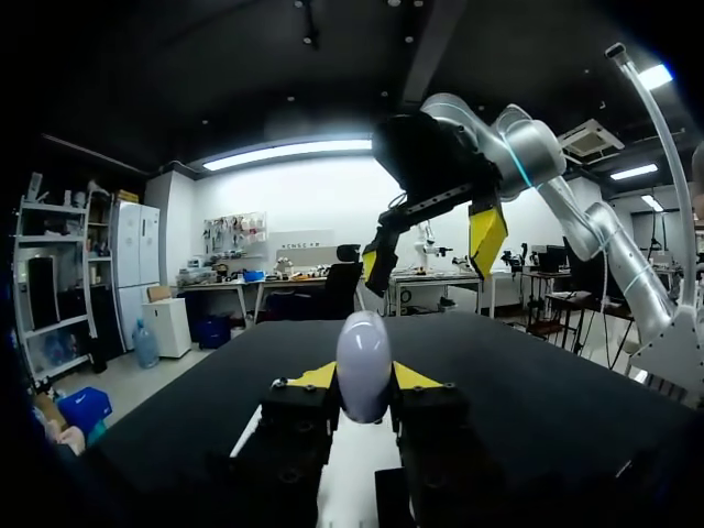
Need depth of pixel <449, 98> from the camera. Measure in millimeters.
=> 277 mm
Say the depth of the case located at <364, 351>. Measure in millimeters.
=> 84 mm
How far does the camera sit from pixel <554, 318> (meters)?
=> 2.309 m
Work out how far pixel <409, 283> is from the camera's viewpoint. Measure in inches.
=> 89.7 in
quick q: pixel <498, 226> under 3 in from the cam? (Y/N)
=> N
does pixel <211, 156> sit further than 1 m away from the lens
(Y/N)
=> Y
